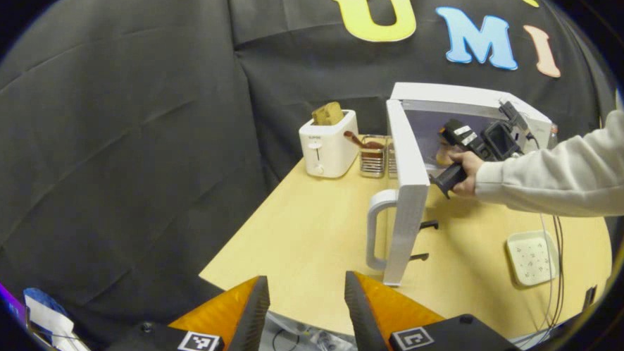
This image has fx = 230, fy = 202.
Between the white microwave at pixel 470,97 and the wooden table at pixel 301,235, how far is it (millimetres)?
635 mm
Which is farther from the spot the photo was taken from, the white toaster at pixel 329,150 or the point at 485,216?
The white toaster at pixel 329,150
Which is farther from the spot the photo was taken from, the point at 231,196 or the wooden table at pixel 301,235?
The point at 231,196
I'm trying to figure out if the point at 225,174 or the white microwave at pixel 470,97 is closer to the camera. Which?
The white microwave at pixel 470,97
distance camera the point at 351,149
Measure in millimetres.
716 mm
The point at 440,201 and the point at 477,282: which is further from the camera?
The point at 440,201
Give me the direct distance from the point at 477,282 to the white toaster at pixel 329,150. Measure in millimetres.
546 mm
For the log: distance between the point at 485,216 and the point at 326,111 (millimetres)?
580 mm
